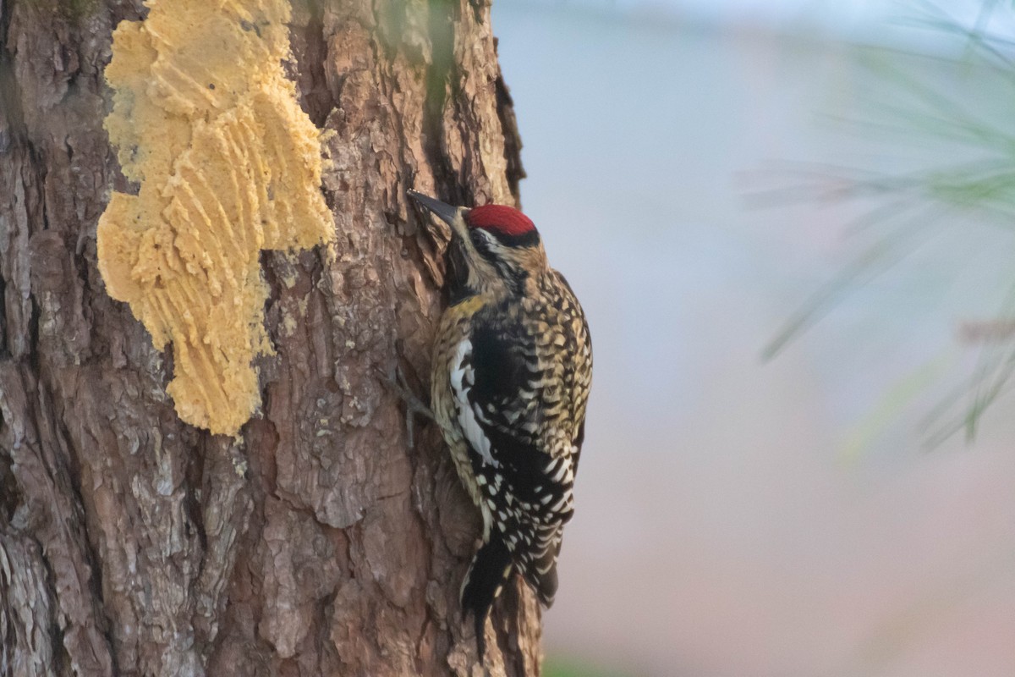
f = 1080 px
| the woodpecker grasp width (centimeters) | 6.4 |
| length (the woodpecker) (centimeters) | 18.5 |
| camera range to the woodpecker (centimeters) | 44.2 |
